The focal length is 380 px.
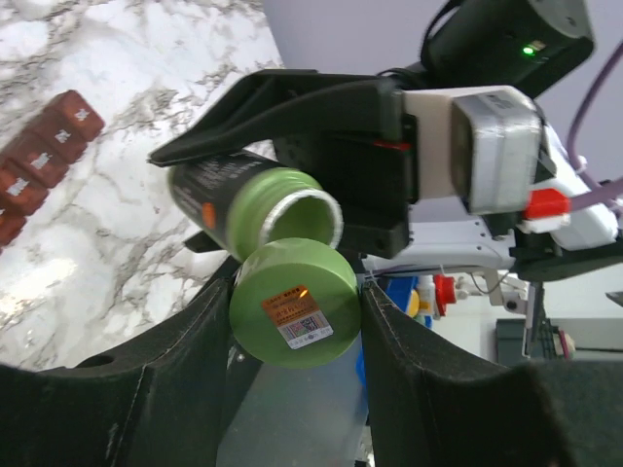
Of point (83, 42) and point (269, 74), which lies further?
point (83, 42)

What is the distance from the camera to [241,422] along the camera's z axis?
495 mm

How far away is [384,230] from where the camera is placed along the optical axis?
0.663 feet

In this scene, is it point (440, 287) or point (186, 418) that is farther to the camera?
point (440, 287)

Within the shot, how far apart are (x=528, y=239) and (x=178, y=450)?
0.491 metres

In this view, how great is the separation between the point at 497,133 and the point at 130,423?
14.1cm

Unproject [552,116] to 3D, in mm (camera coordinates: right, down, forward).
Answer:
(418, -214, 661)

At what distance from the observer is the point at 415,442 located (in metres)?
0.066

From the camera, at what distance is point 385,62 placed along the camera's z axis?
26.69 inches

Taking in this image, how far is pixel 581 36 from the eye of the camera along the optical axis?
0.193m

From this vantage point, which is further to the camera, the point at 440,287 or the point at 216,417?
the point at 440,287

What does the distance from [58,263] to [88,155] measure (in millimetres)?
104

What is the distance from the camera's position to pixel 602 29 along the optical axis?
56.6 cm

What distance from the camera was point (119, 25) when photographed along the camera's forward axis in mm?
399

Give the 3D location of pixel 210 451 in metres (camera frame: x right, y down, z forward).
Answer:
(-0.027, 0.056, 0.099)

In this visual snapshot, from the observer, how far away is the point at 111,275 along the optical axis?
36.2 cm

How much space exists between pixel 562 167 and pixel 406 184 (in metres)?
0.199

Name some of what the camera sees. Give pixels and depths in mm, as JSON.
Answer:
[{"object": "green cap", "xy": [295, 304], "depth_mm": 137}]
